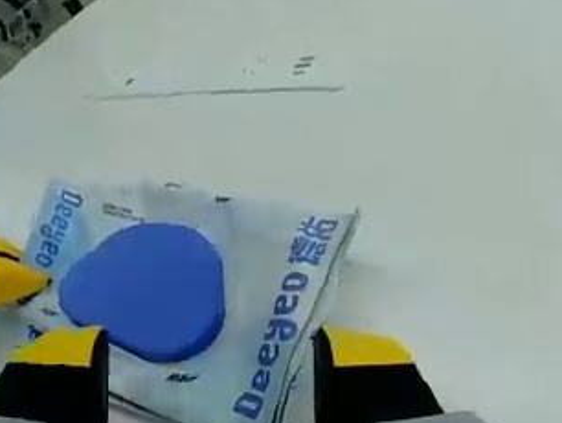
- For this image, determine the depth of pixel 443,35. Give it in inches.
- ~11.1 inches.
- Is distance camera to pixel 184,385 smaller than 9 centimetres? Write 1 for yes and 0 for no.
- 0
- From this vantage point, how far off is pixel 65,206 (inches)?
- ~9.3 inches.
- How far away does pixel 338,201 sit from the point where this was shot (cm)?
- ~21.1 centimetres.
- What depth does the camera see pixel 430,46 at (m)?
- ~0.276 metres.
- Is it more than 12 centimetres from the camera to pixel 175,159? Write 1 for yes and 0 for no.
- 1
